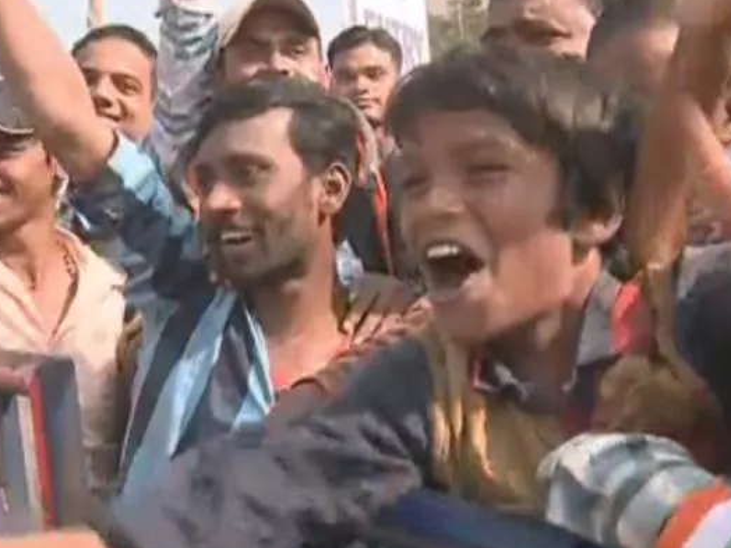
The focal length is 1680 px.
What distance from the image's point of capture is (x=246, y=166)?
2.66 meters

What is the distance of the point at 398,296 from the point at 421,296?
5.1 inches

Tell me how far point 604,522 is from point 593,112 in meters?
0.61

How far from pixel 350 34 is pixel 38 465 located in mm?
2993

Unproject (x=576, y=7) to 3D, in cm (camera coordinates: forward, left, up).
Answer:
(320, -41, 51)

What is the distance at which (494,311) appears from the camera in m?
1.72

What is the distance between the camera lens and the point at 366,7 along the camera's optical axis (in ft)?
22.3

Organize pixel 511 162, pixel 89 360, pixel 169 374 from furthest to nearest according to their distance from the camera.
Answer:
pixel 89 360
pixel 169 374
pixel 511 162

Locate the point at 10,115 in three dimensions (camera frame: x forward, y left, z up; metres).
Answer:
(3.33, 0.70, 0.31)

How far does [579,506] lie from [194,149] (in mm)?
1487

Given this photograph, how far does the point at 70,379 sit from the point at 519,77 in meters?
0.90

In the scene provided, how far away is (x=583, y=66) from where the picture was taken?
197cm

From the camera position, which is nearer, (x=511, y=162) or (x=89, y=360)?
(x=511, y=162)

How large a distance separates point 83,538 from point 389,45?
12.1 feet

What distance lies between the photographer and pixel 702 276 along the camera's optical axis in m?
1.51

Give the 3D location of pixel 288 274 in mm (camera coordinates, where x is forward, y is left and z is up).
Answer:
(2659, 122, 0)

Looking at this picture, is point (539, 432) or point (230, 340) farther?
point (230, 340)

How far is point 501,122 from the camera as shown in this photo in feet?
5.88

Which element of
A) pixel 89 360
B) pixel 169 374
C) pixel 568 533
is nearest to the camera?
pixel 568 533

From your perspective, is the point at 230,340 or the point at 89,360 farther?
the point at 89,360

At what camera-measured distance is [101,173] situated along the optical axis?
8.73 ft

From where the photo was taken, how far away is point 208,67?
10.6ft

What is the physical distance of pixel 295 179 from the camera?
8.86ft
